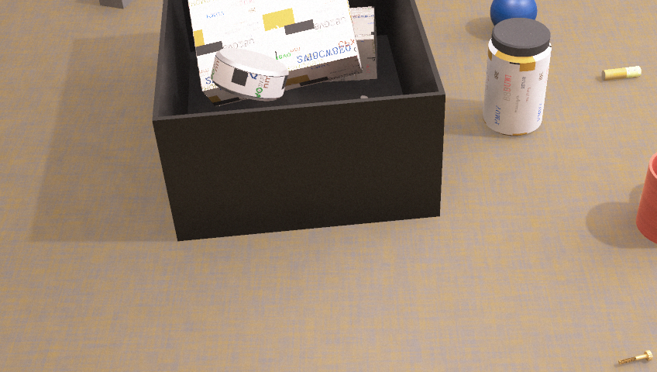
Now determine: the can at pixel (249, 74) or the battery at pixel (620, 73), which is farther from the camera? Tell me briefly.
Probably the battery.
Estimate the distance from the camera to the jar at pixel (516, 76). Tell me briefly.
1.091 metres, roughly.
Judge whether the point at (269, 268) lies more than 2.5 metres away from the camera. (yes/no)
No
camera to the bolt at pixel (645, 356) distance pls
Tell me briefly.
0.879 metres or so.
